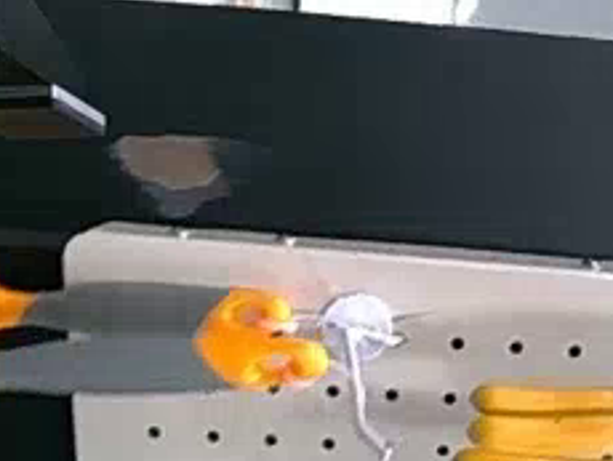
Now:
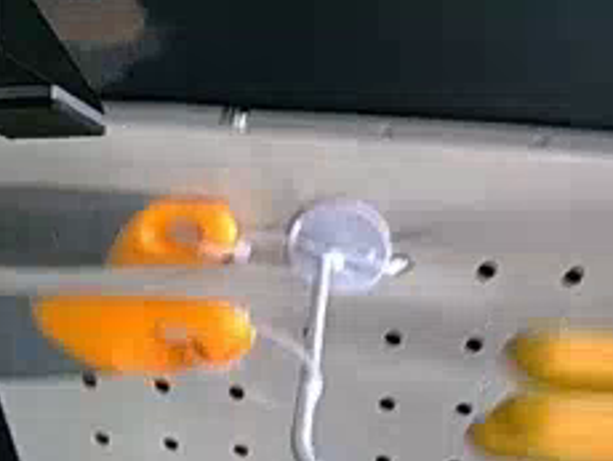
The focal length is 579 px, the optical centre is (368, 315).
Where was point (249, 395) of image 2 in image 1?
[281, 442]
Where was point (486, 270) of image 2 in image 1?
[457, 343]
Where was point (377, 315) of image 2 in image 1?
[380, 377]
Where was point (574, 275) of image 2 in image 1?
[517, 346]
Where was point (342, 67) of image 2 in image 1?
[354, 209]
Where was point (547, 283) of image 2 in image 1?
[499, 352]
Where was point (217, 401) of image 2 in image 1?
[255, 448]
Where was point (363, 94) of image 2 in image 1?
[368, 226]
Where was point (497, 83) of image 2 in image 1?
[458, 221]
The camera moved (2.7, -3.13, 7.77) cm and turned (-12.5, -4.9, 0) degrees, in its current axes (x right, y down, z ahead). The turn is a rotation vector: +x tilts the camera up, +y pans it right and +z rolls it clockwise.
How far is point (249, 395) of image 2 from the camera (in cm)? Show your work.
In image 1: (281, 442)
Lens distortion: small
Corrected for the turn = (281, 442) rotated by (12.5, 4.9, 0) degrees = (333, 313)
Disparity in x = 333 − 249 = 84 px
Pixels from centre = 333 − 368 = -35 px
Depth = (focal length × move right − pixels from centre × move ahead) ÷ disparity = (579 × 2.7 − (-35) × 7.77) ÷ 84 = (1563.3 − (-271.95)) ÷ 84 = 1835.25 ÷ 84 = 21.8 cm
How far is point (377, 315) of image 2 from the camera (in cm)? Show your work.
In image 1: (380, 377)
Lens distortion: small
Corrected for the turn = (380, 377) rotated by (12.5, 4.9, 0) degrees = (430, 250)
Disparity in y = 250 − 315 = -65 px
Pixels from centre = 250 − 315 = -65 px
Depth = (focal length × move down − pixels from centre × move ahead) ÷ disparity = (579 × (-3.13) − (-65) × 7.77) ÷ (-65) = (-1812.27 − (-505.05)) ÷ (-65) = -1307.22 ÷ (-65) = 20.1 cm
